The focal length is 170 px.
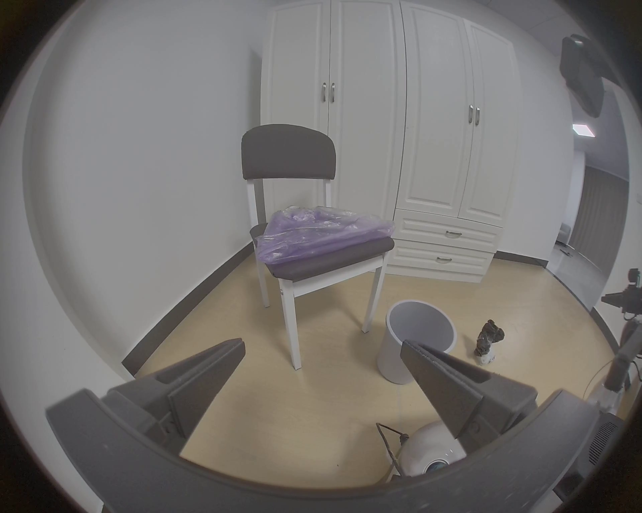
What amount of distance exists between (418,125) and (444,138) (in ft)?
0.53

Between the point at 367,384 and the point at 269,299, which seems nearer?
the point at 367,384

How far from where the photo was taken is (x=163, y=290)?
23.45 inches

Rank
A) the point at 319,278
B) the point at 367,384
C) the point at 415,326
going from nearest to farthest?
the point at 319,278 < the point at 367,384 < the point at 415,326

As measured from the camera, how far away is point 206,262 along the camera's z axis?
2.847 ft

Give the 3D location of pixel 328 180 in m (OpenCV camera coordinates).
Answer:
(0.037, -0.342, 0.733)

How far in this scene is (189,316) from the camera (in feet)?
2.38

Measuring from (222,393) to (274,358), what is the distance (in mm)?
228

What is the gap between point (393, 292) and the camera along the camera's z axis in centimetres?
96.1

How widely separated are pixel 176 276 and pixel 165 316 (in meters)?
0.19

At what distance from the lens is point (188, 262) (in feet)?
2.42

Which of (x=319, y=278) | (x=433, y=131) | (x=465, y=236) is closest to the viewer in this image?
(x=319, y=278)

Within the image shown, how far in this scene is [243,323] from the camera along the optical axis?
734mm

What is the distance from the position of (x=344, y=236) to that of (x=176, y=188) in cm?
77.8

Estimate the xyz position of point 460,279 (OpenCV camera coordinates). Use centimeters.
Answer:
(99.5, 15.5, 102.2)

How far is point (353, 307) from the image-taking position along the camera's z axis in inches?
33.71

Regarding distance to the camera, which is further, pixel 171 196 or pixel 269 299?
pixel 269 299

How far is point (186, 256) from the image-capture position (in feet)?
2.38

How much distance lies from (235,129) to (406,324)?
4.648 feet

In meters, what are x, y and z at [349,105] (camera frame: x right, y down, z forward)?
(0.146, -0.777, 0.703)

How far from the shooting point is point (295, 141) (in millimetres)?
574

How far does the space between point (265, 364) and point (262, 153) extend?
2.513 feet
